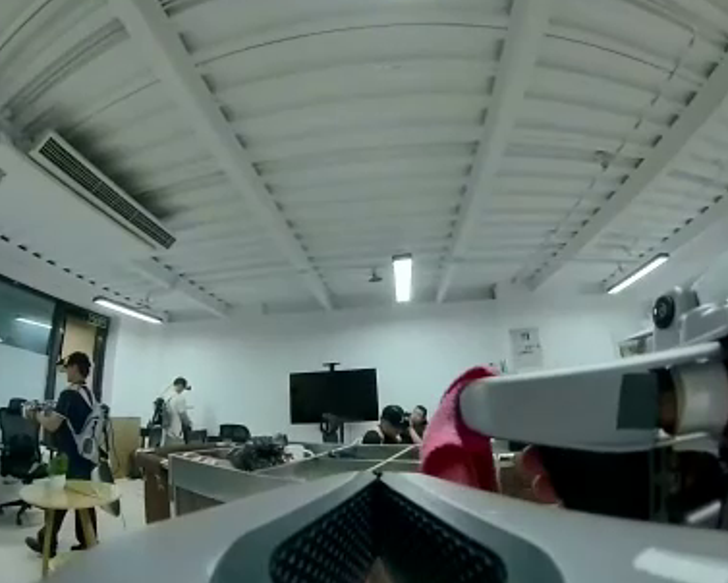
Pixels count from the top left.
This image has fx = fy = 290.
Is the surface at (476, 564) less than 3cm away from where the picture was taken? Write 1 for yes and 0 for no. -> 0
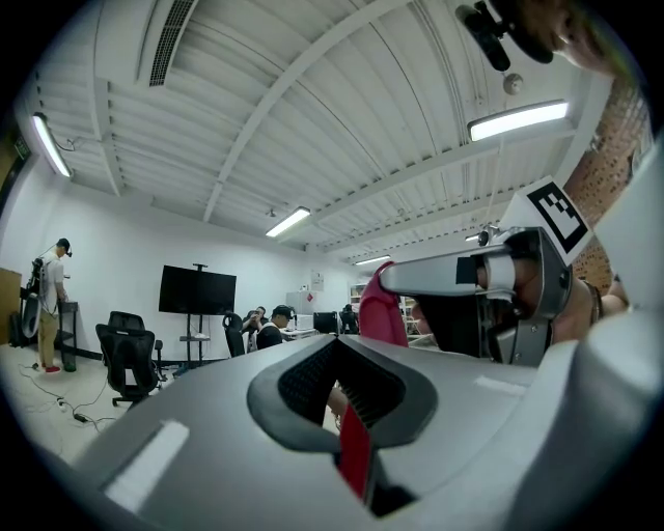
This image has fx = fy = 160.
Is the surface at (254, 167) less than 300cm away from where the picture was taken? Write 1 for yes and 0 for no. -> 1
